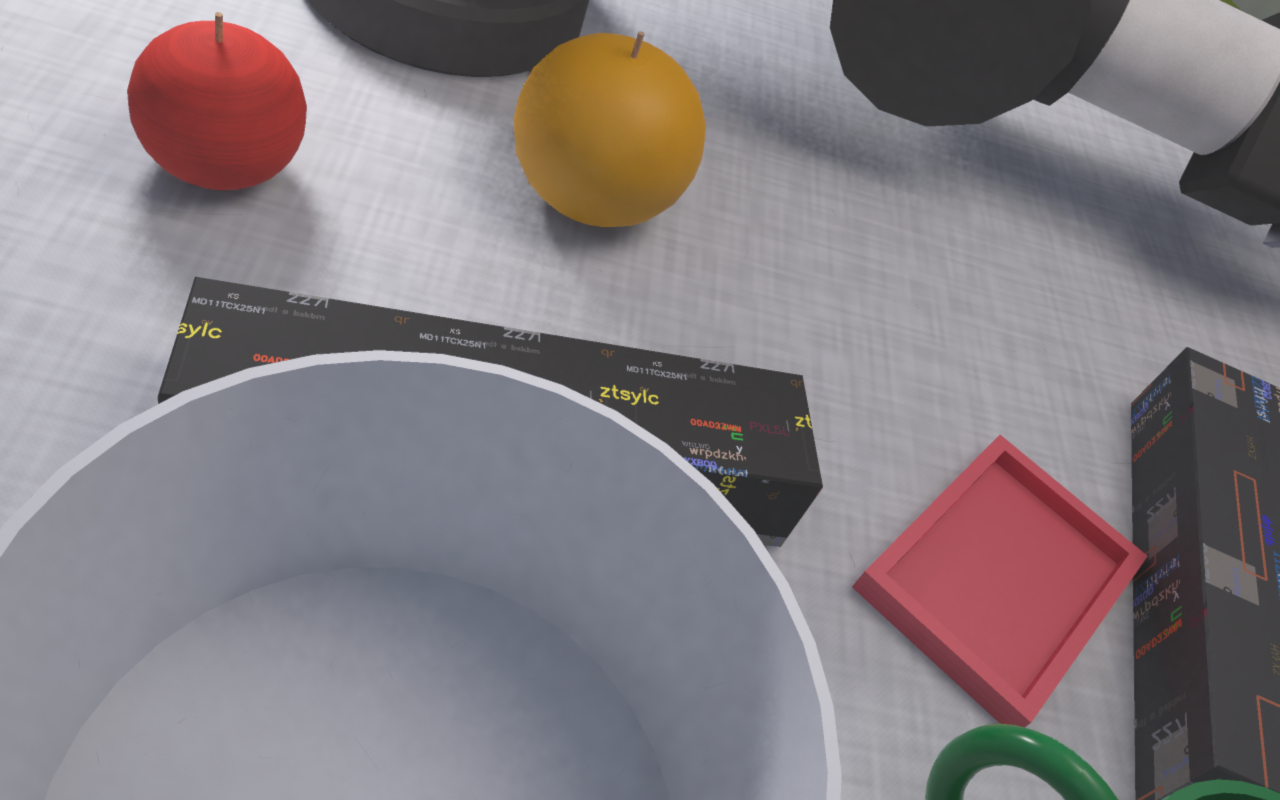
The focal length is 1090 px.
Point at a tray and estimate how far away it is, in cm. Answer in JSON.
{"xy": [1002, 581], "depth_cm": 38.9}
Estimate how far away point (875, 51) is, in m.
0.478
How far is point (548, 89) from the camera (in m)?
0.407
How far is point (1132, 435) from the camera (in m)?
0.463
